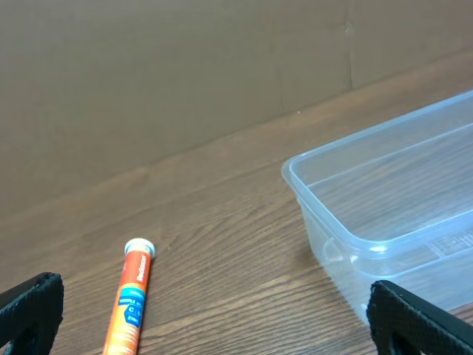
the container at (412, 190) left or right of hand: right
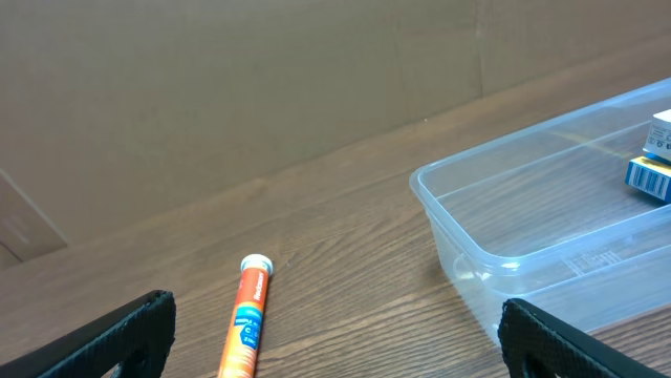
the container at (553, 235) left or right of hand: right
